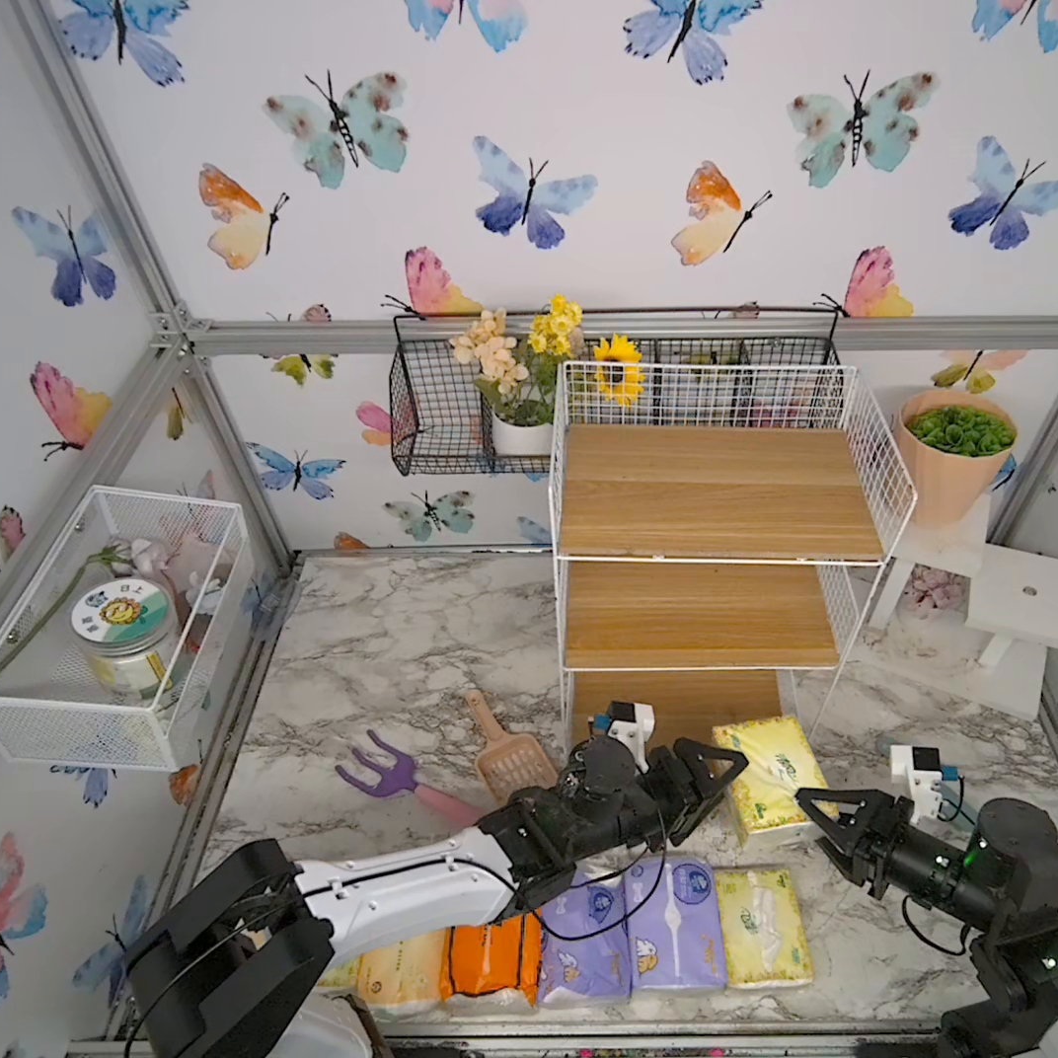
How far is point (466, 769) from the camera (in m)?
0.99
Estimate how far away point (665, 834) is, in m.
0.71
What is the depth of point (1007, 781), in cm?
97.6
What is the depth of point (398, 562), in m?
1.23
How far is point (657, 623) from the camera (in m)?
0.82
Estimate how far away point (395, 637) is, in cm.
113.4
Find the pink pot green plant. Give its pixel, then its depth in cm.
(952, 450), 85.1 cm
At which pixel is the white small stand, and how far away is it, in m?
(1024, 606), 0.954 m
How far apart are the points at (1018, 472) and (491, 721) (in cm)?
87.6
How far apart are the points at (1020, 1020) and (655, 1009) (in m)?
0.36
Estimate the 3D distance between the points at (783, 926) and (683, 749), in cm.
25.9
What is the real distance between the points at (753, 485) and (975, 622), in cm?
41.9
